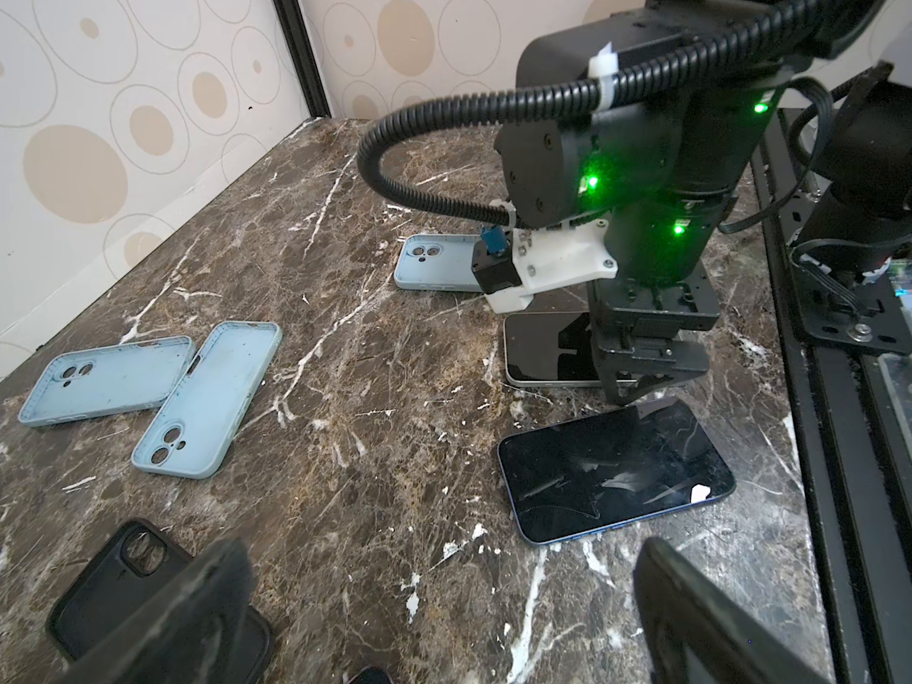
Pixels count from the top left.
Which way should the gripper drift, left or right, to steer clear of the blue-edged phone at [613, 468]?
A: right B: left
B
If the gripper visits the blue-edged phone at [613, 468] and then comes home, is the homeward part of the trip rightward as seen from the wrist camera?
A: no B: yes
A
